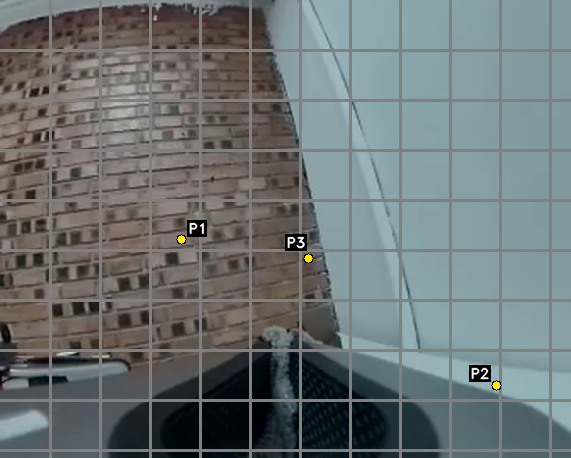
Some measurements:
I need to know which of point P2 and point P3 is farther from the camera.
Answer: point P3
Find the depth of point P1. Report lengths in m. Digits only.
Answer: 0.826
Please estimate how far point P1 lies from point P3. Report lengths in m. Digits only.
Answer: 0.464
